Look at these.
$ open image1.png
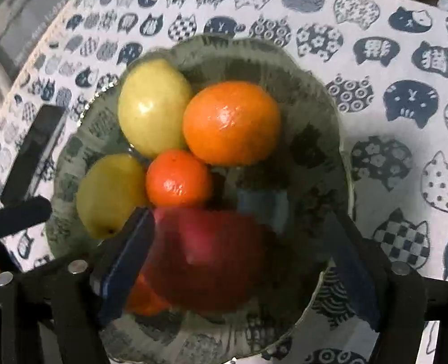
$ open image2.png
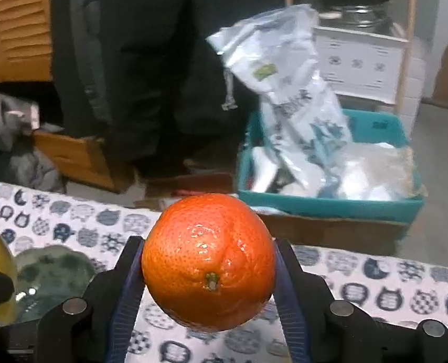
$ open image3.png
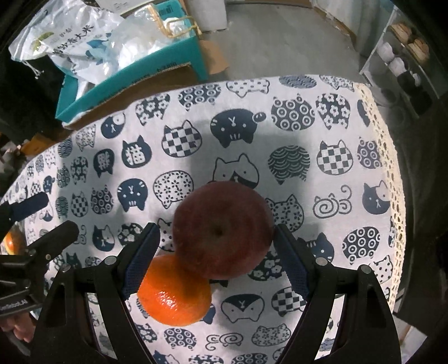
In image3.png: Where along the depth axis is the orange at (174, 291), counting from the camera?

9.9 centimeters, roughly.

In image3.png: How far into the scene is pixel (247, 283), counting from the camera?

It's 14.0 centimeters away.

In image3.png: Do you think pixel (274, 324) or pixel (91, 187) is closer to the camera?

The nearer one is pixel (274, 324).

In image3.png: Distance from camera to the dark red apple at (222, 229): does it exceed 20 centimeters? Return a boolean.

false

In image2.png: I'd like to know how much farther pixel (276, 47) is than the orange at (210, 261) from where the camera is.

Something like 46.5 centimeters.

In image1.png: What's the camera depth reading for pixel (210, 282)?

That's 13.2 centimeters.

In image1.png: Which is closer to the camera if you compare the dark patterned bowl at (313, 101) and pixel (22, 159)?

It looks like the dark patterned bowl at (313, 101) is nearer.

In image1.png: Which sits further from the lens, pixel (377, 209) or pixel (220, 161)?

Farther: pixel (220, 161)

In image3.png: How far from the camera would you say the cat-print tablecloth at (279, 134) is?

Close to 14.2 centimeters.

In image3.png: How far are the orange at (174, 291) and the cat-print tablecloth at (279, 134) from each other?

~15.1 centimeters

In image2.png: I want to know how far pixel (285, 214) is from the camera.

About 56.0 centimeters.

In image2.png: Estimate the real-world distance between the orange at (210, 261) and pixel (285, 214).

roughly 48.9 centimeters

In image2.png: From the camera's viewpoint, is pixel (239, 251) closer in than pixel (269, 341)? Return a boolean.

true

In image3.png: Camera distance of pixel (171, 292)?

I'd estimate 9.9 centimeters.

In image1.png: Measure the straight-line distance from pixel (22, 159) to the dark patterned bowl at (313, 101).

About 37.2 centimeters.

